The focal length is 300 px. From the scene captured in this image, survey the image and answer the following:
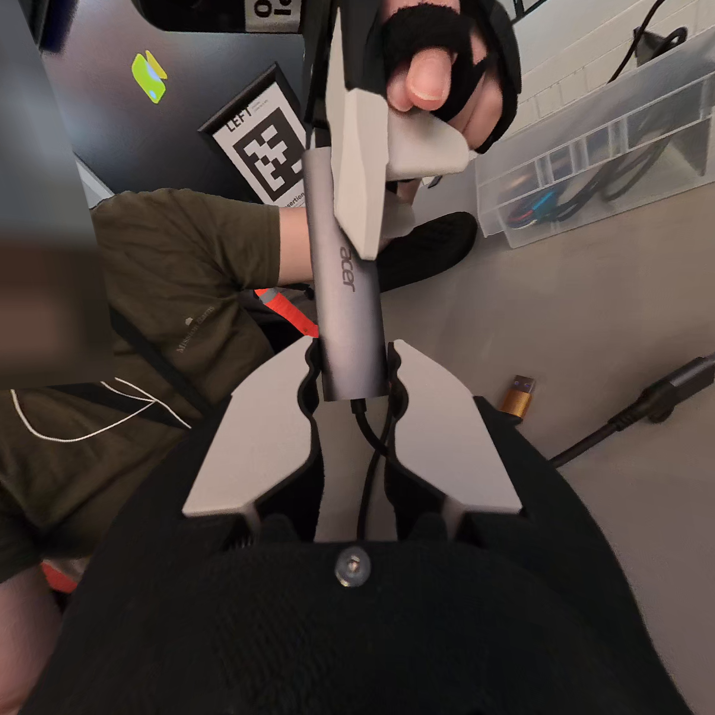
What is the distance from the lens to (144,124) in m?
1.433

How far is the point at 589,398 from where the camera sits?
17.2 cm

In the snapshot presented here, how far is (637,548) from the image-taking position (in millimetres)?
123

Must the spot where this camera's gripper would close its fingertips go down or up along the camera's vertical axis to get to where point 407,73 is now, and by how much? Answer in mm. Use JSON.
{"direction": "up", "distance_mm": 100}

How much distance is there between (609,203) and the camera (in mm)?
254

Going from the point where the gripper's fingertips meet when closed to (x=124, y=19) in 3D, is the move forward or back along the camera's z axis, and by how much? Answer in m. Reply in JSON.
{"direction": "forward", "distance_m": 1.033}

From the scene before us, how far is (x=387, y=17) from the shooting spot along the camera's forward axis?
0.112 metres

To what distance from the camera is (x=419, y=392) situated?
94 millimetres

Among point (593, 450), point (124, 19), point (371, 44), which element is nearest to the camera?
point (371, 44)

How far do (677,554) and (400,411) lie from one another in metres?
0.127

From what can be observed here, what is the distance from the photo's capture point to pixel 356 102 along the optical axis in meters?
0.104

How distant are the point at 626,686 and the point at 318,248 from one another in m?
0.137

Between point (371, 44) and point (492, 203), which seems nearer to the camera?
point (371, 44)

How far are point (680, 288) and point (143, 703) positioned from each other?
0.284m

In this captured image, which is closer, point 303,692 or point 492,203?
point 303,692

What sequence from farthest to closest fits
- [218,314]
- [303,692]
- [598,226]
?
[218,314]
[598,226]
[303,692]

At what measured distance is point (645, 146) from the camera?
21.9 centimetres

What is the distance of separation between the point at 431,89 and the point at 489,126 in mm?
73

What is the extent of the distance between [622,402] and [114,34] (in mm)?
2044

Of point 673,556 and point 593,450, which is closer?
point 673,556

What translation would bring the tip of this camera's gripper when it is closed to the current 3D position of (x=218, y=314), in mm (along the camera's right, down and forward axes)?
(-175, -47, 234)

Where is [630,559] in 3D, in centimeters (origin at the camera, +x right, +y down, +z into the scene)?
(11.1, 8.2, 12.2)

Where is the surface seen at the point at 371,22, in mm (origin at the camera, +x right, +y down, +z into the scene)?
(5, -115, 102)

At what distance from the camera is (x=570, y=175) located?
24.4 cm

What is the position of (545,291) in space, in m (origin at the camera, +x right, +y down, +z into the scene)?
(0.154, -0.054, 0.245)

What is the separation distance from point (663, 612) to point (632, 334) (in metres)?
0.141

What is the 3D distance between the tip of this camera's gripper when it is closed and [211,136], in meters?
0.857
